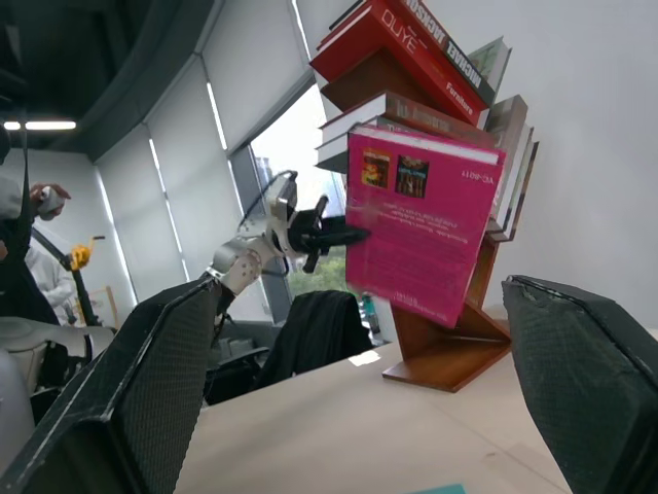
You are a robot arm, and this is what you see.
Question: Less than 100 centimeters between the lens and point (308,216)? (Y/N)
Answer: Y

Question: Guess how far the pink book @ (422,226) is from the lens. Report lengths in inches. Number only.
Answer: 18.1

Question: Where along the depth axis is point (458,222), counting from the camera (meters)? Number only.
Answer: 0.434

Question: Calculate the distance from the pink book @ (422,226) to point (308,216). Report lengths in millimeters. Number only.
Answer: 162

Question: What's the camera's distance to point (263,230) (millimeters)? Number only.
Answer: 571

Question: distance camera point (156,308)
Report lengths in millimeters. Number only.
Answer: 76

